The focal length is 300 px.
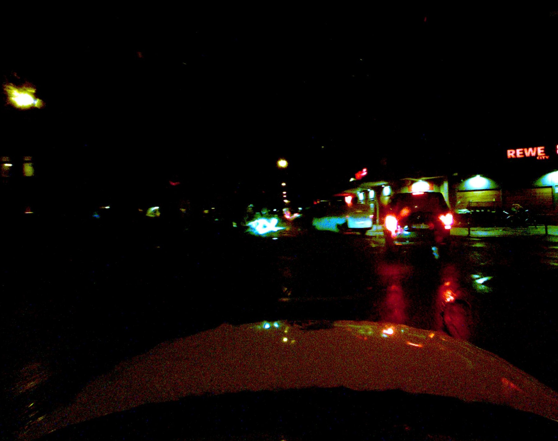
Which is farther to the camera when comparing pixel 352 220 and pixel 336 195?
pixel 336 195

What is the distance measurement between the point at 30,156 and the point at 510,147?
38.0m

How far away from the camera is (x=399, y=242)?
28.3ft

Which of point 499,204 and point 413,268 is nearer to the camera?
point 413,268

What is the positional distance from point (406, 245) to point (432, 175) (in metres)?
13.8

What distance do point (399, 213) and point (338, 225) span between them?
862 centimetres

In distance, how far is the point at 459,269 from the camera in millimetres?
6802

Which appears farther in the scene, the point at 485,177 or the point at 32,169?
the point at 32,169

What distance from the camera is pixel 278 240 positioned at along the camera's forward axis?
13.7m

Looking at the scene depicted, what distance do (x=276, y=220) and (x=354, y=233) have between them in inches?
855

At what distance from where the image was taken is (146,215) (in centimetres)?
3056

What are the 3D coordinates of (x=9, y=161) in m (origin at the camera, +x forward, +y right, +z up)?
(28.16, -23.13, 5.15)

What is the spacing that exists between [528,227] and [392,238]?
1351cm

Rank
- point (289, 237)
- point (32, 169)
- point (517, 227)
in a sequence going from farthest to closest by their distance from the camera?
1. point (32, 169)
2. point (517, 227)
3. point (289, 237)

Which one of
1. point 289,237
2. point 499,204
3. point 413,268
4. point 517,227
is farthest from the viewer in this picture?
point 499,204

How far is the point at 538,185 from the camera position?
1701cm

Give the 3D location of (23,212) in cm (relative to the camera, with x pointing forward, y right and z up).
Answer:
(2852, -2215, 77)

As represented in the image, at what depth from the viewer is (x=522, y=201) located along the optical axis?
1643cm

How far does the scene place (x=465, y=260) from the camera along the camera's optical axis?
761 cm

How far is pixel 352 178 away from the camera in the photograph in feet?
95.8

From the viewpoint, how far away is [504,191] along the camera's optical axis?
17.8 meters

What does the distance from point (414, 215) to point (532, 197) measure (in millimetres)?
14673

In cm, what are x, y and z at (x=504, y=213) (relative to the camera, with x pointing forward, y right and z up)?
(1786, 1450, 41)
